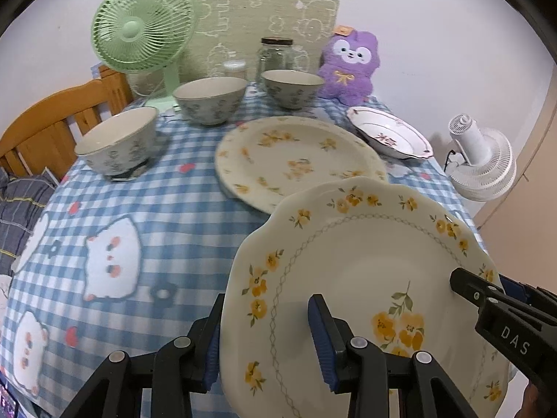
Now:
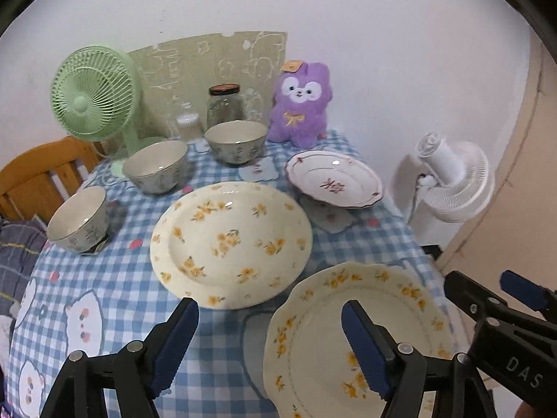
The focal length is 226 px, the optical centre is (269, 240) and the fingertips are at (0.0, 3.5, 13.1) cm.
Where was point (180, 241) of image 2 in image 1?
[249, 161]
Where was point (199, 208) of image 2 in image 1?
[265, 135]
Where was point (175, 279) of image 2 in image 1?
[255, 191]
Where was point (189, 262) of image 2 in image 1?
[262, 181]
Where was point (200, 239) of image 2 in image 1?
[270, 163]
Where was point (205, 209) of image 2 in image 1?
[271, 137]
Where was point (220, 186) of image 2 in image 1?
[286, 118]
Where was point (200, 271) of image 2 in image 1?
[275, 190]
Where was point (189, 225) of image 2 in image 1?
[255, 148]
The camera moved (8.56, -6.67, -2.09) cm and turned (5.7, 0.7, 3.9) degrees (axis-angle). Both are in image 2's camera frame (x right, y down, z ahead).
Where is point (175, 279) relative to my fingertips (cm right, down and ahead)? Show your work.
Same point in image 1: (255, 191)
Lens distortion: too large to triangulate
Depth by eye ≈ 23.2 cm
Right of the camera ≈ -10.3 cm
Down from the camera ≈ 4.3 cm
From the fingertips = (right, down, depth) - fingertips = (-10.3, 4.3, 23.2) - (0.0, 3.5, 13.1) = (-10.3, 0.8, 10.1) cm
Would the fingertips close on that exact spot? no
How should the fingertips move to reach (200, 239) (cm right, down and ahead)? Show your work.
Same point in image 1: (270, 163)
Lens distortion: small
With the camera's turn undone = (270, 163) rotated by (-5.7, -0.7, -3.9) degrees = (263, 188)
Disparity in x = 263 - 200 = 63 px
Pixels from centre = 263 - 269 = -6 px
Depth = (focal length * move right - pixels from centre * move ahead) / disparity = (226 * 8.56 - (-6) * (-2.09)) / 63 = (1934.56 - 12.54) / 63 = 1922.02 / 63 = 30.5 cm
Right of the camera ≈ -9.6 cm
Down from the camera ≈ -0.2 cm
From the fingertips = (right, down, depth) - fingertips = (-9.6, -0.2, 30.5) - (0.0, 3.5, 13.1) = (-9.6, -3.7, 17.4) cm
Would the fingertips close on that exact spot? no
